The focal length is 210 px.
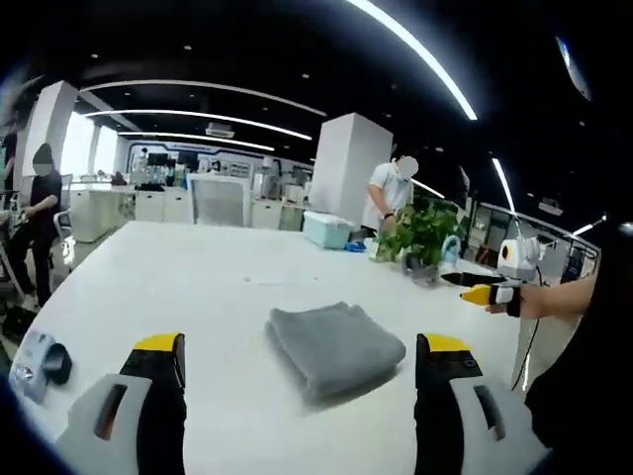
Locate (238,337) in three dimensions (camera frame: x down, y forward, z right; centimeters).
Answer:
(15.4, 29.8, -11.0)

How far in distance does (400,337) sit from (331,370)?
0.673ft

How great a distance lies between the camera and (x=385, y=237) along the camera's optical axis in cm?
90.4

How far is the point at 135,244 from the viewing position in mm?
517

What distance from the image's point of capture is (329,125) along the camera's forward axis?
382.7 centimetres

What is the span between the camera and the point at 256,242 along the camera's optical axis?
841 mm

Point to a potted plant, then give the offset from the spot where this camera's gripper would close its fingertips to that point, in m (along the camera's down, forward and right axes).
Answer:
(419, 237), offset (-0.068, 0.656, 0.464)

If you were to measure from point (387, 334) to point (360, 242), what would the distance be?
0.75 metres

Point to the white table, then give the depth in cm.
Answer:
[197,278], 44.8 cm

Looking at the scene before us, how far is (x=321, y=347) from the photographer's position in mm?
281

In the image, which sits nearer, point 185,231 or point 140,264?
point 140,264

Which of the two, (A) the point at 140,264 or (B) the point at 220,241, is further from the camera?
(B) the point at 220,241

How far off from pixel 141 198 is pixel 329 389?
2769 mm

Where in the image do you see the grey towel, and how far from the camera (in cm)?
[334,347], 28.3 cm

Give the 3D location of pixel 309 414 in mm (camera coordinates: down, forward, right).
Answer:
(201, 183, 1)

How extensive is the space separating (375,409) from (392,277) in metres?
0.58

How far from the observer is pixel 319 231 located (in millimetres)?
983

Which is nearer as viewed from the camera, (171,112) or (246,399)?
(246,399)

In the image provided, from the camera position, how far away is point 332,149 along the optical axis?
12.091 ft

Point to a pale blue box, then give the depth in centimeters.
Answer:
(326, 230), 94.7 centimeters

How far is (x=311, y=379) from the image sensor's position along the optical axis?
0.22m
